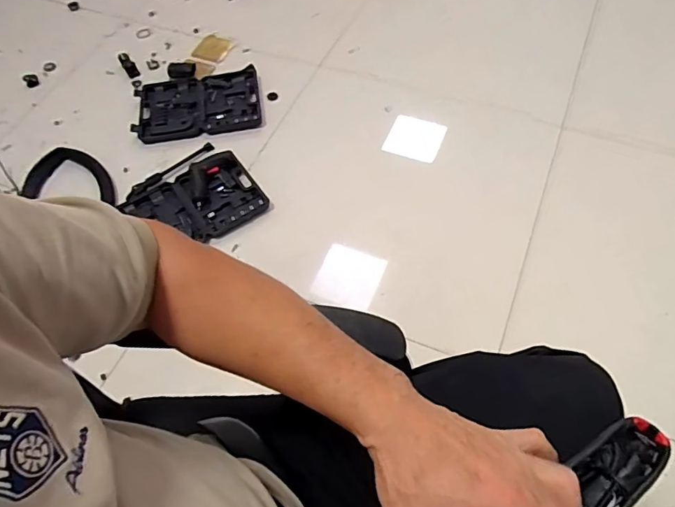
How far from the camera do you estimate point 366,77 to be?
1613mm

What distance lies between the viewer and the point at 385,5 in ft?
5.774

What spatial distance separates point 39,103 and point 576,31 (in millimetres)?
1808

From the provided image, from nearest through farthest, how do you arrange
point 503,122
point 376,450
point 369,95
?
point 376,450 → point 503,122 → point 369,95

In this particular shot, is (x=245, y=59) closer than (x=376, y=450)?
No

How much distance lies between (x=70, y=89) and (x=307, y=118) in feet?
2.516

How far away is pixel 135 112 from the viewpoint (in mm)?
1505

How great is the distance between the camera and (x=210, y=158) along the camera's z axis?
54.50 inches

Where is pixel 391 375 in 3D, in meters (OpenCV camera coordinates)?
(0.039, 0.089, 0.352)

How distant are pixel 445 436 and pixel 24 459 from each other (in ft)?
0.776

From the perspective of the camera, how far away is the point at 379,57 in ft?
5.368

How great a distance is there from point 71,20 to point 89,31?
124mm

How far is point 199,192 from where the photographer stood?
1.353m

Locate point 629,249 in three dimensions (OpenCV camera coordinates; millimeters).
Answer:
(728, -10, 1207)

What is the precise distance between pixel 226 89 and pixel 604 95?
1.197 meters

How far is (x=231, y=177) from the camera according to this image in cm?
136.4

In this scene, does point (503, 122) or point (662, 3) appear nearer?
point (503, 122)

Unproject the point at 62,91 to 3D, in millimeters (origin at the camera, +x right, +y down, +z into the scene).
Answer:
(-872, -512, 1546)

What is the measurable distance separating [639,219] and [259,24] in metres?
1.396

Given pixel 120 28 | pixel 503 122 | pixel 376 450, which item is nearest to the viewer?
pixel 376 450

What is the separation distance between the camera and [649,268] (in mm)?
1175

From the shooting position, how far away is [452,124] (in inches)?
58.24
